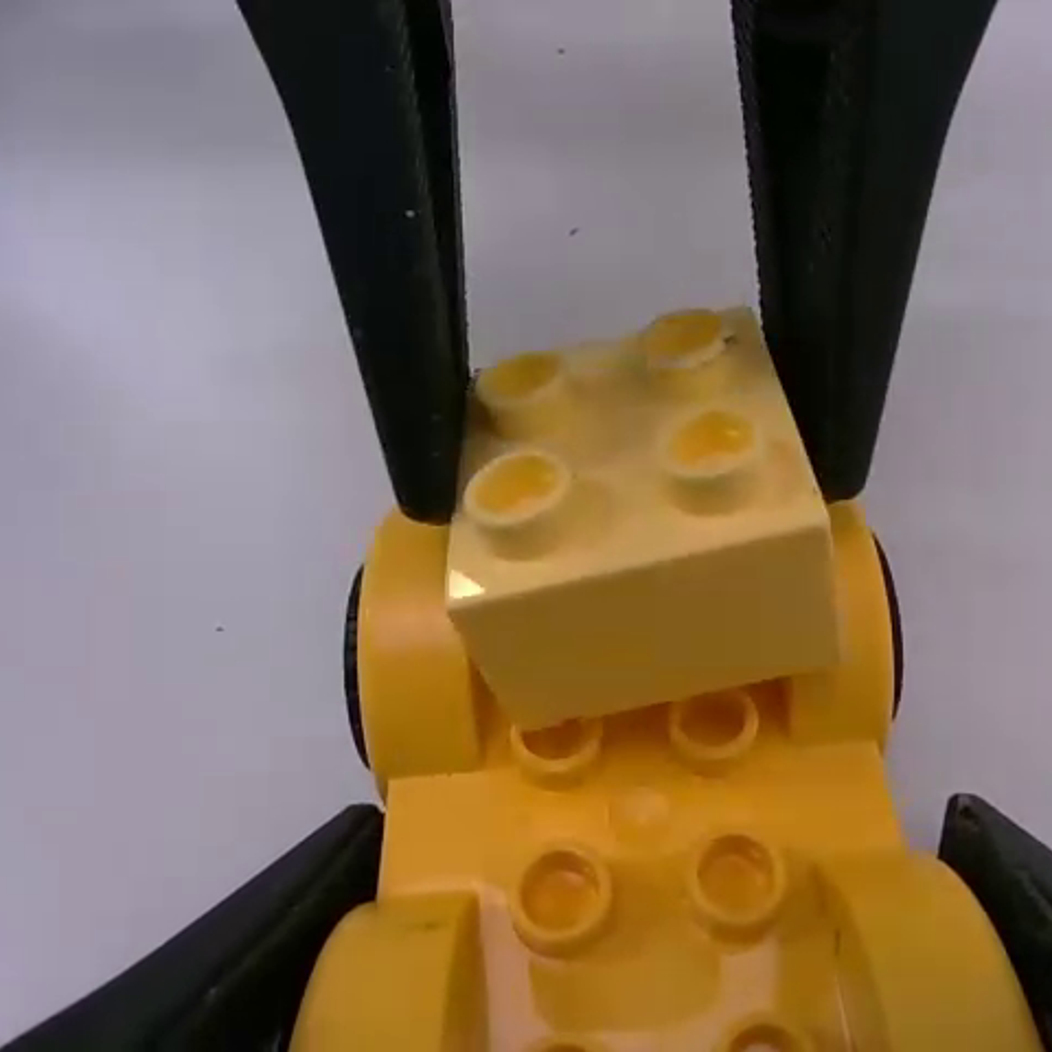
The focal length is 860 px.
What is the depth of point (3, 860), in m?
0.106
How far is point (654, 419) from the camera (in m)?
0.082
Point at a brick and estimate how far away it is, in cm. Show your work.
Location: (638, 529)
Endpoints: (448, 552), (813, 479)
Apparent span = √((813 − 448)² + (552 − 479)²) = 372 px
True span ≈ 3.3 cm
Depth = focal length × true span / apparent span = 860 × 3.3 / 372 = 7.6 cm
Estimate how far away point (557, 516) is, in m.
0.074
